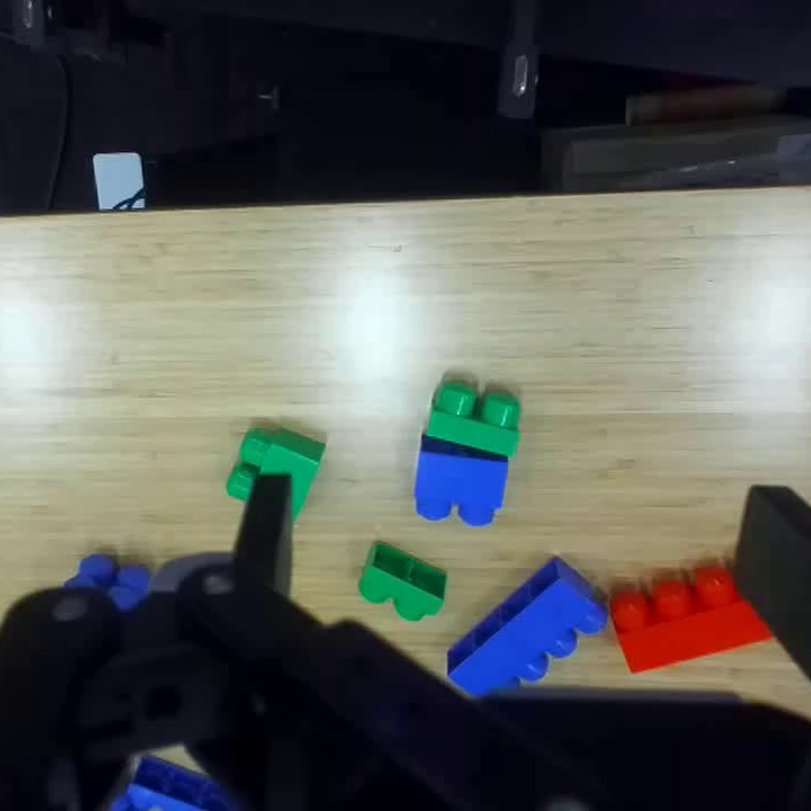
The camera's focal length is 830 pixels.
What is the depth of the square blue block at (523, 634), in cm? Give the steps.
Physical size ≈ 6.0 cm
Endpoints: (498, 606), (548, 662)
Size in pixels = √((548 - 498)² + (662 - 606)²) = 75 px
Distance = focal length × physical size / size in pixels = 830 × 6.0 / 75 = 66.4 cm
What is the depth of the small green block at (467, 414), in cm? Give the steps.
Physical size ≈ 6.0 cm
Endpoints: (433, 406), (516, 427)
Size in pixels = √((516 - 433)² + (427 - 406)²) = 86 px
Distance = focal length × physical size / size in pixels = 830 × 6.0 / 86 = 57.9 cm
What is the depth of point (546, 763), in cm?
7.5
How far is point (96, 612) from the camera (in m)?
0.106
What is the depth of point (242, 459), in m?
0.616
